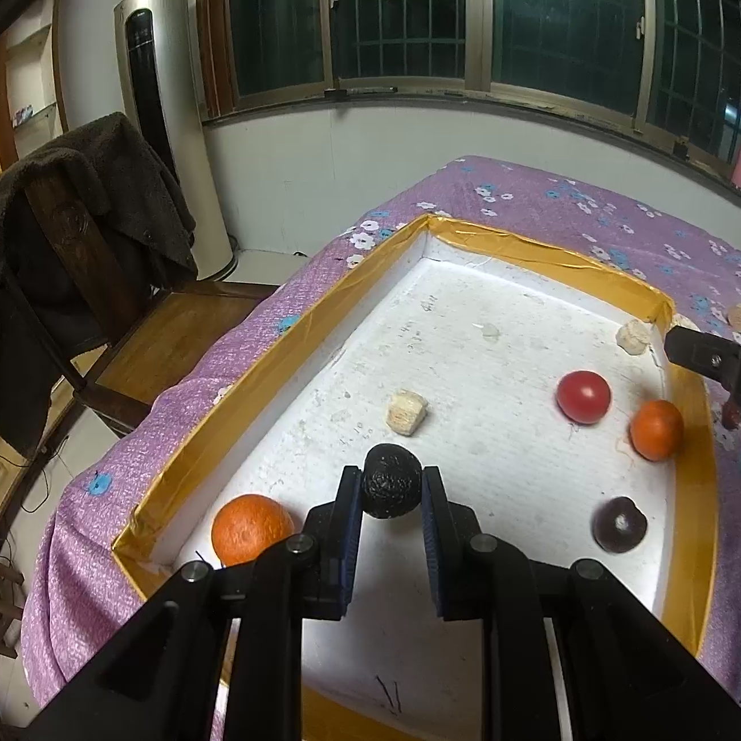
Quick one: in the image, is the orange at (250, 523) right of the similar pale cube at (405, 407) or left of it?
Left
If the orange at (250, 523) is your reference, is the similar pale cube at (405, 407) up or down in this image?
Up
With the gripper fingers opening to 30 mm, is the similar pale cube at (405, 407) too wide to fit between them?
No
